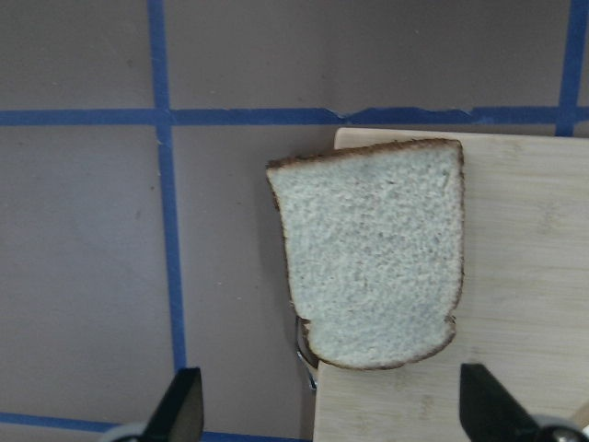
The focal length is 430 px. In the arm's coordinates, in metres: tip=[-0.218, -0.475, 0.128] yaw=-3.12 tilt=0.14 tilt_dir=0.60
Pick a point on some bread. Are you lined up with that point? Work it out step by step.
Bread: at (373, 215)
Going straight down, the gripper lands at: (335, 290)
Gap right in the image ≈ 0.022 m
Gap up in the image ≈ 0.045 m
Image right, in the arm's axes = (cos(yaw), sin(yaw)) = (cos(-3.12), sin(-3.12)) = (-1.000, -0.022)
Image up, in the arm's axes = (-sin(yaw), cos(yaw)) = (0.022, -1.000)
Move = gap right × image right + gap up × image up = 0.022 × (-1.000, -0.022) + 0.045 × (0.022, -1.000) = (-0.021, -0.045) m
Goal = tip + move = (-0.218, -0.475) + (-0.021, -0.045) = (-0.239, -0.520) m
Distance to move = √((-0.021)² + (-0.045)²) = 0.050 m
Lined up (within 0.02 m)? 0.050 ≥ 0.02, so no
